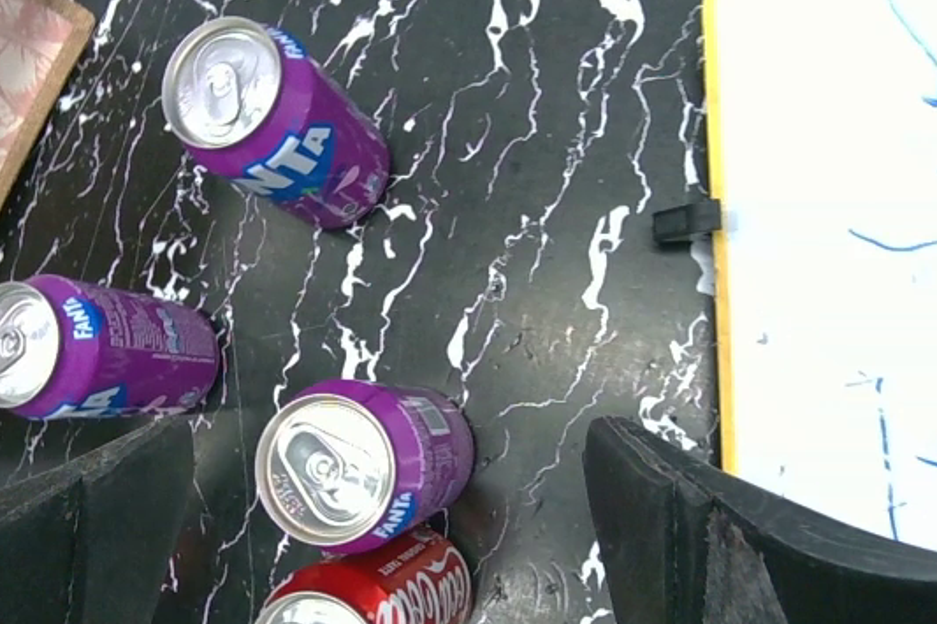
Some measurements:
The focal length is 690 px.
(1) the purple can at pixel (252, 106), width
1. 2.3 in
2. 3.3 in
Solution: 1
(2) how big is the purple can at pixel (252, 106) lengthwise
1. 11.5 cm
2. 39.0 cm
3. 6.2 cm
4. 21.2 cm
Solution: 1
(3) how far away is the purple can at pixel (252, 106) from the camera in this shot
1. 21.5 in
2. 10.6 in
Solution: 2
